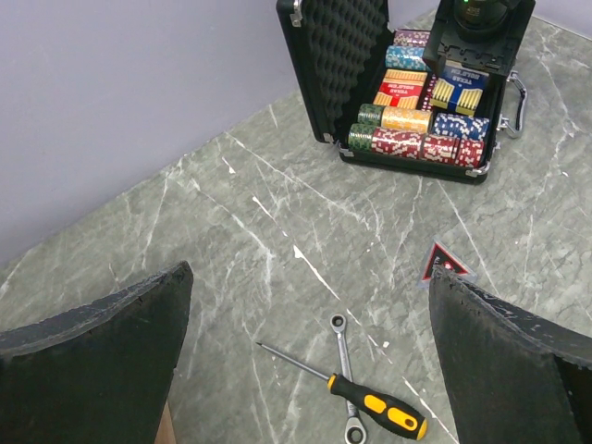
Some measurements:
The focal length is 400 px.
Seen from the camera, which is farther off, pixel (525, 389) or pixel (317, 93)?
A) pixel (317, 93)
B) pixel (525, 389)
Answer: A
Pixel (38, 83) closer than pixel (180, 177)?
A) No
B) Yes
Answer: B
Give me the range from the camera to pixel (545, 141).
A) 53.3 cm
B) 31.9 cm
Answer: A
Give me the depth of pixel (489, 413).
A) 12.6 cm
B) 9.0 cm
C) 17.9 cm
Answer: B
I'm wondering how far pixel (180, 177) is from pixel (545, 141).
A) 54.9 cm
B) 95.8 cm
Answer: A
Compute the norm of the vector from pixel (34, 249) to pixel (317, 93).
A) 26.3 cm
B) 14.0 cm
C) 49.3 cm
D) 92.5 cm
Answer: C
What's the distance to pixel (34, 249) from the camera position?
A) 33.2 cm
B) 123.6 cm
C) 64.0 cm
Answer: C
